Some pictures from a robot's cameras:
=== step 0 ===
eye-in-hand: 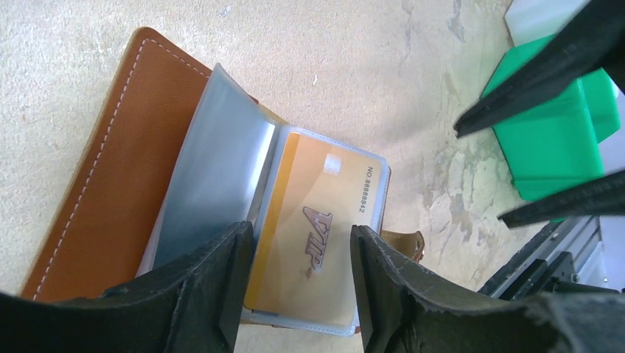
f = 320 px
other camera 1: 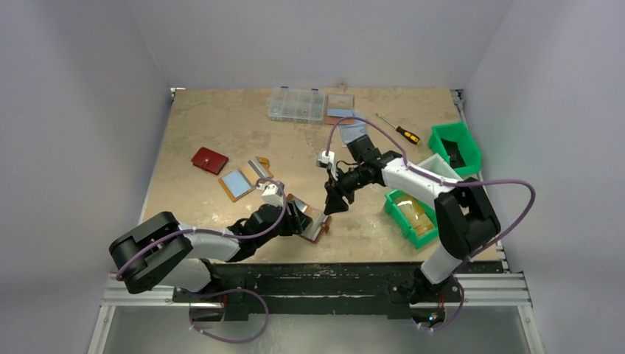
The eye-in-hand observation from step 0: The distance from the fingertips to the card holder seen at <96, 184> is 8 centimetres.
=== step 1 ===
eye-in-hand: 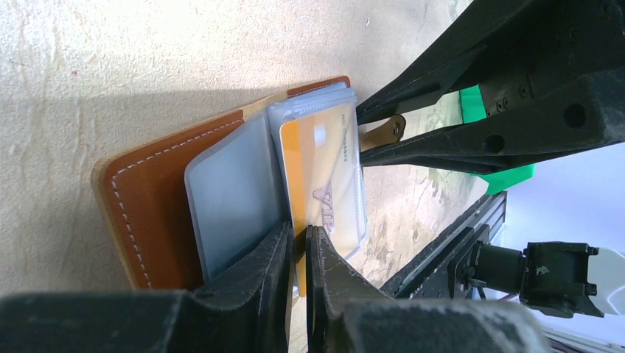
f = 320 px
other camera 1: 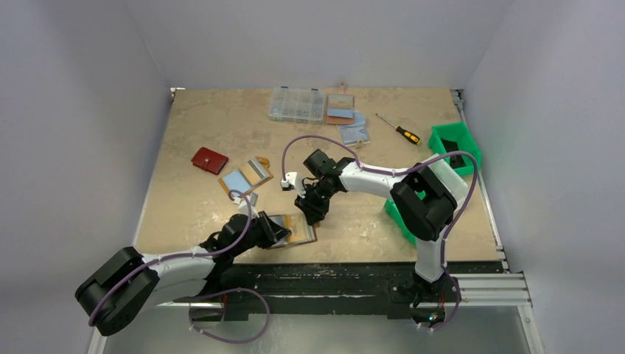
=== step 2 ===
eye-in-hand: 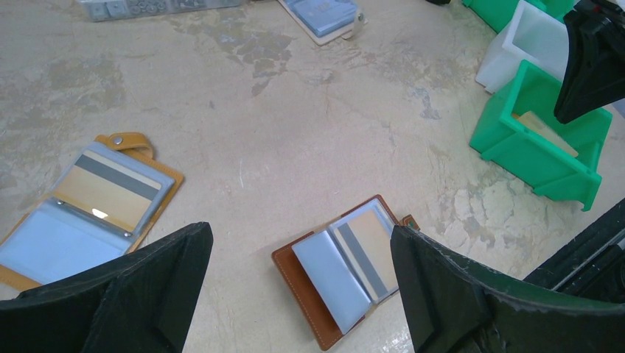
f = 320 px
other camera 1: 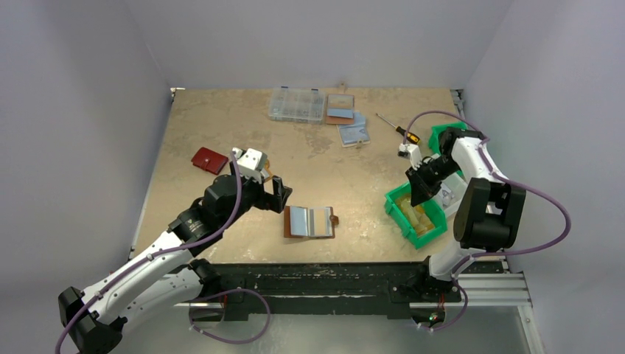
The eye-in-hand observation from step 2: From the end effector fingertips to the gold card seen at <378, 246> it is 23 centimetres.
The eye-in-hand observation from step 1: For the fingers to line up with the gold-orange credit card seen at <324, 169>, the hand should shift 1 centimetre right.
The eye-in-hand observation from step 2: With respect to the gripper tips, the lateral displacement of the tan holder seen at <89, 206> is 22 centimetres left.
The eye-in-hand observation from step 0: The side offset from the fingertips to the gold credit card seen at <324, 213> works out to 1 centimetre right.
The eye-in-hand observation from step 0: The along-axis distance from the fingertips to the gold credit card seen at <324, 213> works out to 1 centimetre.
